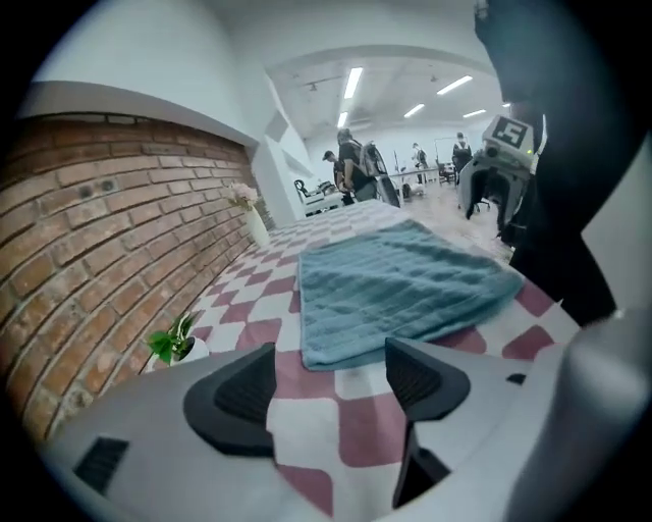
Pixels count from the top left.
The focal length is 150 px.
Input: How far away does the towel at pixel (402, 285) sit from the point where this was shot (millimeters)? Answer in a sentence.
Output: Measured from the camera, the towel at pixel (402, 285) is 215 mm away.
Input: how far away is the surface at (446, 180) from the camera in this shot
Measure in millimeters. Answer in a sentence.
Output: The camera sees the surface at (446, 180) at a depth of 3844 mm.
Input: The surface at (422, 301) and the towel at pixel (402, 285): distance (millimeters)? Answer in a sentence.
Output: The surface at (422, 301) and the towel at pixel (402, 285) sit about 38 mm from each other.
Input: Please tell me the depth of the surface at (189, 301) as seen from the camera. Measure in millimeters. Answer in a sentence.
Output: In camera coordinates, the surface at (189, 301) has a depth of 401 mm.
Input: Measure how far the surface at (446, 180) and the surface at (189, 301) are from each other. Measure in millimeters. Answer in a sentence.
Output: The direct distance between the surface at (446, 180) and the surface at (189, 301) works out to 6089 mm.
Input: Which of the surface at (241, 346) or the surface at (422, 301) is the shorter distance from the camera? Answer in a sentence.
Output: Of the surface at (241, 346) and the surface at (422, 301), the one in front from the camera's view is the surface at (422, 301).
